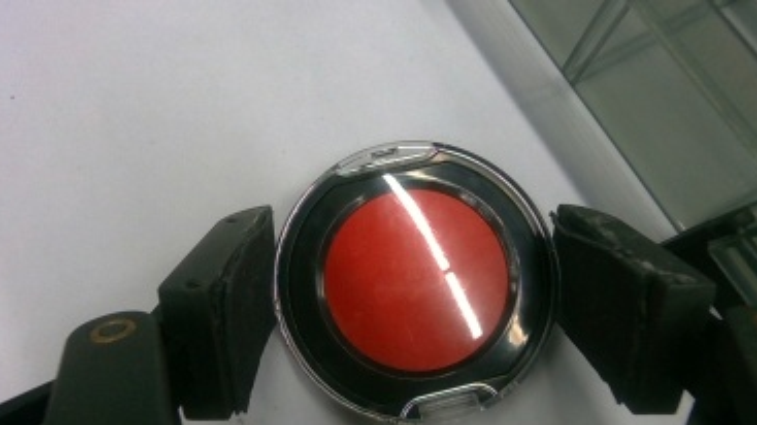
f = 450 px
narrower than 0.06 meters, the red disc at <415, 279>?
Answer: yes
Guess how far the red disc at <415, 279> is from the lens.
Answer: roughly 0.08 meters
